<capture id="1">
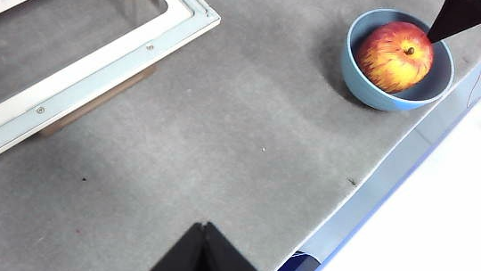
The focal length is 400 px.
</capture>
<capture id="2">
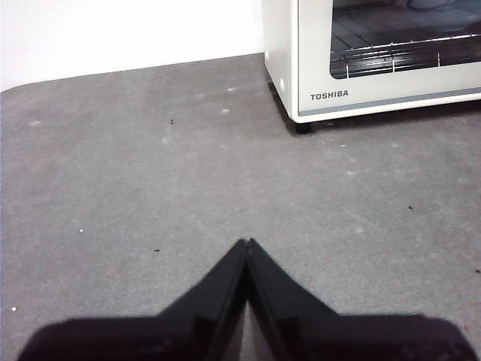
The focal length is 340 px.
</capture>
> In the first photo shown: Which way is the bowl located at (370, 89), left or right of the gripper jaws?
I'd say right.
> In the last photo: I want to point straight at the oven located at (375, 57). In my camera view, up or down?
Up, in its own frame.
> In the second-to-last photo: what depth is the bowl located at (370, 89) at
About 42.1 cm from the camera.
